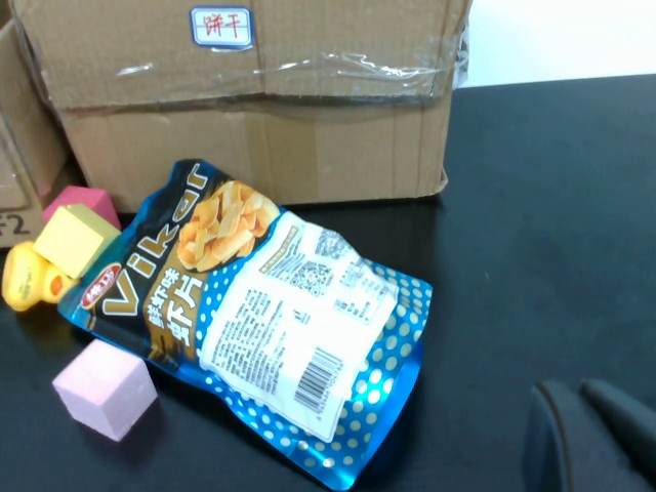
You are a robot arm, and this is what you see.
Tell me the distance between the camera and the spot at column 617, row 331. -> about 0.40m
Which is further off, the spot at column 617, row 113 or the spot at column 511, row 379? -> the spot at column 617, row 113
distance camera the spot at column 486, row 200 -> about 0.52m
